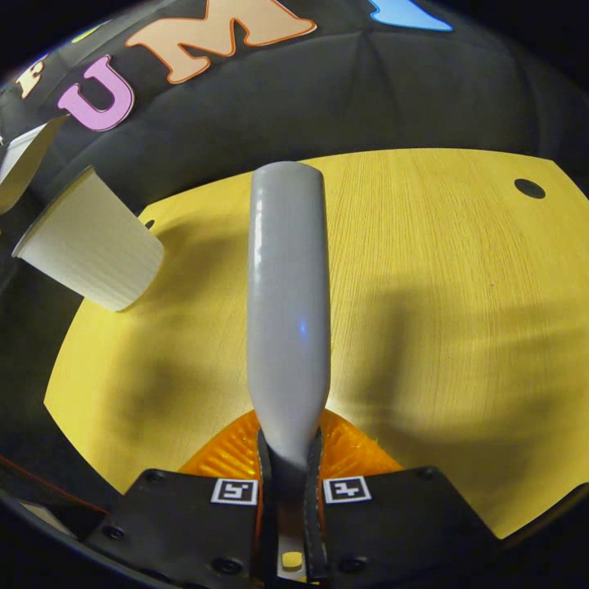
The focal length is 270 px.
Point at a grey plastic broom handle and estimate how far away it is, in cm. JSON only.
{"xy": [289, 295], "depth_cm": 9.8}
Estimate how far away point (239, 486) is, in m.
0.067
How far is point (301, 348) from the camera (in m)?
0.097
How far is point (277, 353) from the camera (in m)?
0.097
